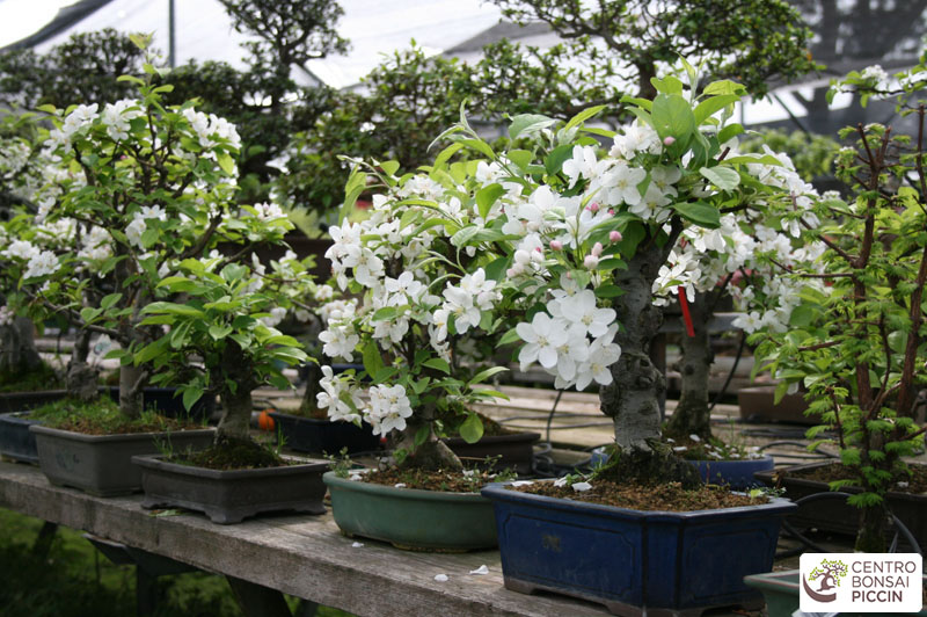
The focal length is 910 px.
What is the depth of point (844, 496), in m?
1.69
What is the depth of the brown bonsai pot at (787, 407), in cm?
420.3
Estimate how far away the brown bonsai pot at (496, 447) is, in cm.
265.2
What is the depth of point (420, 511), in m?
1.80
